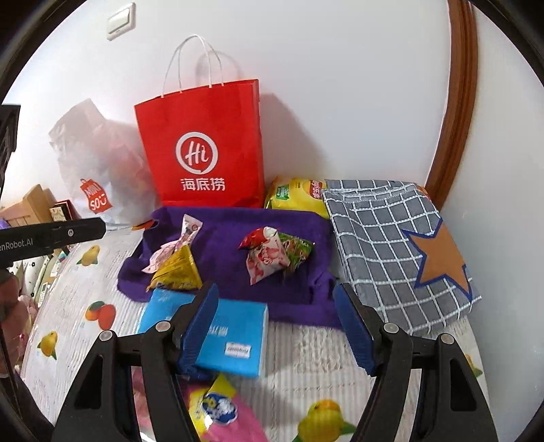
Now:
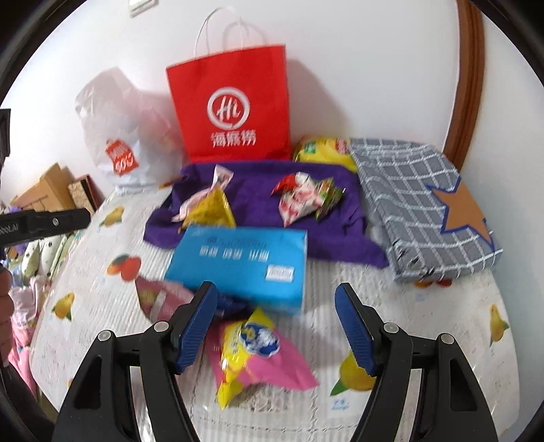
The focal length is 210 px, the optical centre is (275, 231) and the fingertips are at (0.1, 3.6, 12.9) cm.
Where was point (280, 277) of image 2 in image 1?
[238, 353]
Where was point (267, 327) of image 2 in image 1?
[227, 397]
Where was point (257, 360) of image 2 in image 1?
[216, 427]
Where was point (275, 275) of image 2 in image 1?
[233, 352]
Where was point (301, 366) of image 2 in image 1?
[256, 431]
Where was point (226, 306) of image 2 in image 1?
[191, 373]
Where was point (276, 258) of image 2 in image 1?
[235, 334]
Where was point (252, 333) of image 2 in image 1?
[213, 402]
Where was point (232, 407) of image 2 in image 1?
out of view
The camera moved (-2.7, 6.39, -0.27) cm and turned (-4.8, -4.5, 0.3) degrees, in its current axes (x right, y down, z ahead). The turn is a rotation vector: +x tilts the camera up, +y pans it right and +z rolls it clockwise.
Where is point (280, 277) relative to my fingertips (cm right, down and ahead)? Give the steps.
Same point in image 1: (238, 353)
Lens distortion: too large to triangulate
Depth ≈ 19.9 cm
Right of the camera = (x - centre x) * depth / focal length = (280 - 275) * 19.9 / 210 = 0.5 cm
Down from the camera = (y - centre y) * depth / focal length = (277 - 231) * 19.9 / 210 = 4.4 cm
Offset = (right, down, depth) - fingertips = (0.5, 4.4, 19.9) - (0.1, 3.6, 12.9) = (0.4, 0.8, 7.0) cm
Would closing now pinch that exact spot? no
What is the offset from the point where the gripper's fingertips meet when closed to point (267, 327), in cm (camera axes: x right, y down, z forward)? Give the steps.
Same point in image 1: (227, 397)
Lens distortion: too large to triangulate
Depth ≈ 17.6 cm
Right of the camera ≈ -0.7 cm
Down from the camera ≈ 8.7 cm
Offset = (right, down, depth) - fingertips = (-0.7, 8.7, 17.6) - (0.1, 3.6, 12.9) = (-0.8, 5.1, 4.7) cm
Would closing now pinch that exact spot? no
